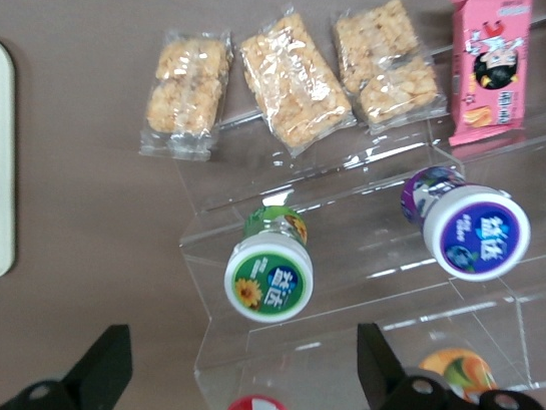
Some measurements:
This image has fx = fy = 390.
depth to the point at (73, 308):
45.4 cm
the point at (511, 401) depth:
8.9 cm
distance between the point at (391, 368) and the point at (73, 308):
44.3 cm
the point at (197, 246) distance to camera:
42.0 cm
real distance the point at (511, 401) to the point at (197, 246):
35.7 cm
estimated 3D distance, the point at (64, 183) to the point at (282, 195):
23.3 cm
